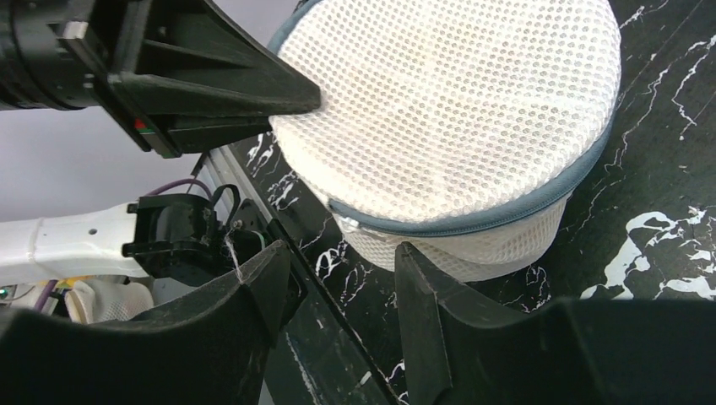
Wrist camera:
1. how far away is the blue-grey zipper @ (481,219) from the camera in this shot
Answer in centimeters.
13.4 centimeters
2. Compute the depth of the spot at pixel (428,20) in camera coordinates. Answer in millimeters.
180 millimeters
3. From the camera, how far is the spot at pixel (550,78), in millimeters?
147 millimeters
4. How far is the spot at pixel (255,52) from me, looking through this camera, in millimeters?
177 millimeters
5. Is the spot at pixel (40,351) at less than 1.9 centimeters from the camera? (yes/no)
No
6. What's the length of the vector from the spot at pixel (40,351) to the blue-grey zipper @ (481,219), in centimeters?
12.5 centimeters
